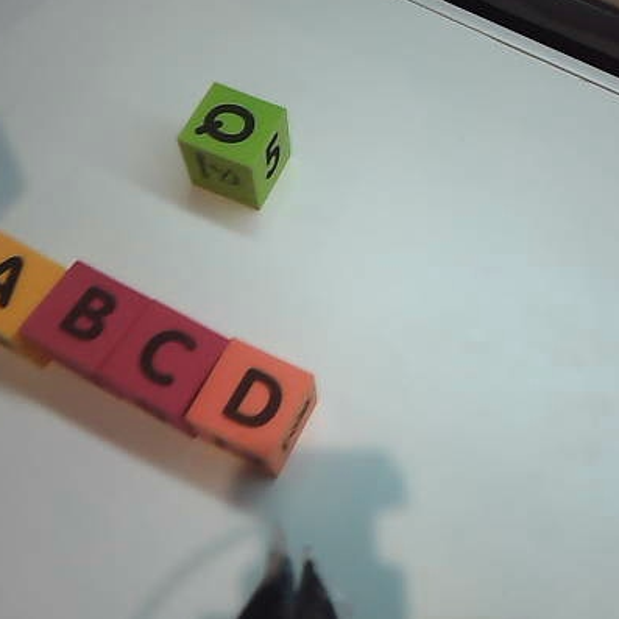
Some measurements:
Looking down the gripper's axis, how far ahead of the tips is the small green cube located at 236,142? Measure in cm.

36.2 cm in the pointing direction.

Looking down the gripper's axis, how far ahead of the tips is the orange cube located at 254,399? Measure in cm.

22.7 cm in the pointing direction.

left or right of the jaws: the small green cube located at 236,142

Left for the small green cube located at 236,142.

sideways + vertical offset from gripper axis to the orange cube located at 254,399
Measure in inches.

To center the orange cube located at 254,399 on the tool axis, the gripper moves 2.0 in to the left and 6.2 in down.

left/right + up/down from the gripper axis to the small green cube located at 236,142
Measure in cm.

Go 7.6 cm to the left and 6.4 cm down.

